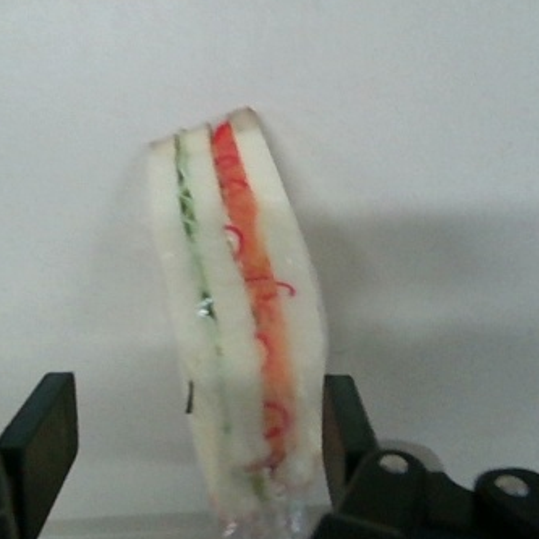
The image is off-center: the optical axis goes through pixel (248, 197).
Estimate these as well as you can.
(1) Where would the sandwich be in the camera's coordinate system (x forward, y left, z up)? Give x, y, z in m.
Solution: [0.205, 0.004, -0.040]
